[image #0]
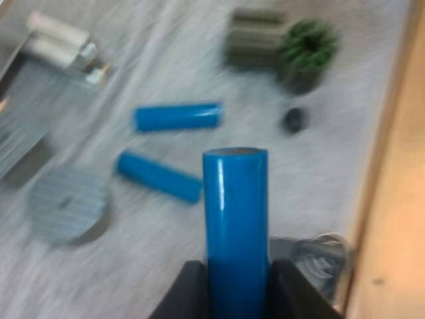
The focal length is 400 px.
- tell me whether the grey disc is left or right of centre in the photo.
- left
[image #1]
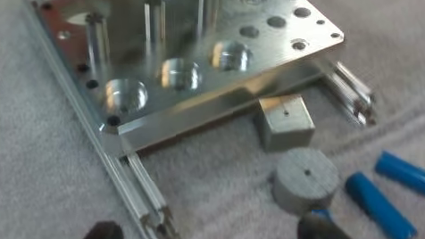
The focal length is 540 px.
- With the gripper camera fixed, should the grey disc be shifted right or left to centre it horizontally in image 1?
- left
